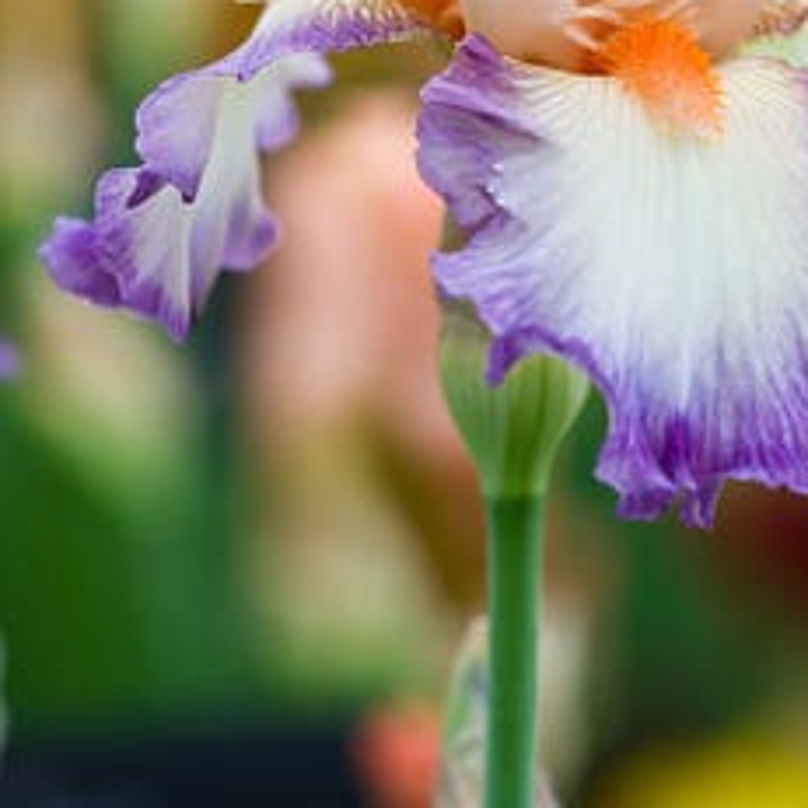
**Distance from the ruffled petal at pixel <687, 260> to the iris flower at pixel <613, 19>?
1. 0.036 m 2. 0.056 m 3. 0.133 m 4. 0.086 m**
2.

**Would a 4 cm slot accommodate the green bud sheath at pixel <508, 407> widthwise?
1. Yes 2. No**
1.

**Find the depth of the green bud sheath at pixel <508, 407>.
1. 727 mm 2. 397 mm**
1.

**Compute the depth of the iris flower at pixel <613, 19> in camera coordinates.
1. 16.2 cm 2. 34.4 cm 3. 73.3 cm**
3.

